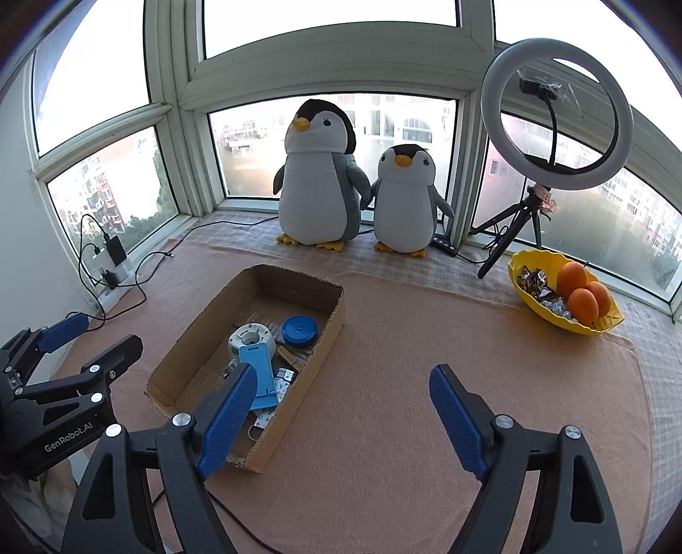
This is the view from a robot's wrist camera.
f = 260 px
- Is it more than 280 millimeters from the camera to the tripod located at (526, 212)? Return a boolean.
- True
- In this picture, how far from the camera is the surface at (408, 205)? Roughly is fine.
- Depth: 45 centimeters.
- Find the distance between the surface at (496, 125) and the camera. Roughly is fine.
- Approximately 27 centimeters.
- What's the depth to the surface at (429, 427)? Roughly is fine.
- Estimated at 27 centimeters.
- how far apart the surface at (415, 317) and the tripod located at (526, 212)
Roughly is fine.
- It comes to 29 centimeters.
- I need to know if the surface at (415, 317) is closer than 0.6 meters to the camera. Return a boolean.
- True
